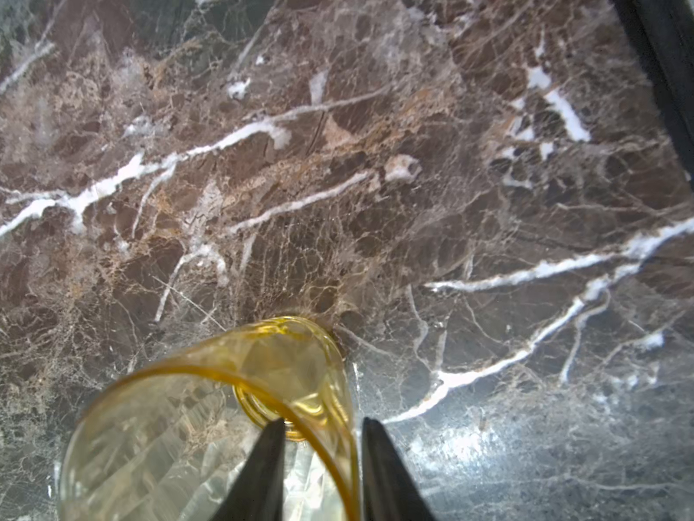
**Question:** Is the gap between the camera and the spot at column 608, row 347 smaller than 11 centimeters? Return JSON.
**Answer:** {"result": false}

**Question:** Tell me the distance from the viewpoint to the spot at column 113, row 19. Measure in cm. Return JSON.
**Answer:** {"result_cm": 15.4}

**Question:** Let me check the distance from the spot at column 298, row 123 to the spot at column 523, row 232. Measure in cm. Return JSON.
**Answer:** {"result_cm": 12.0}

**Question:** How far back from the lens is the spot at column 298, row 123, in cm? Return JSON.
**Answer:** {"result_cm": 15.1}

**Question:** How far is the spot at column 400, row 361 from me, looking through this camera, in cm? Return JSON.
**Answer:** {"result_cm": 15.5}

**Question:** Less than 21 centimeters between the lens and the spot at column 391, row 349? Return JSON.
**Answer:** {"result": true}

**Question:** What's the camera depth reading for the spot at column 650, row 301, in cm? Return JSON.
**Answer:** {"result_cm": 14.4}

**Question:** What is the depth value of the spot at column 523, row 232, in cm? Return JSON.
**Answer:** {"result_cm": 14.7}

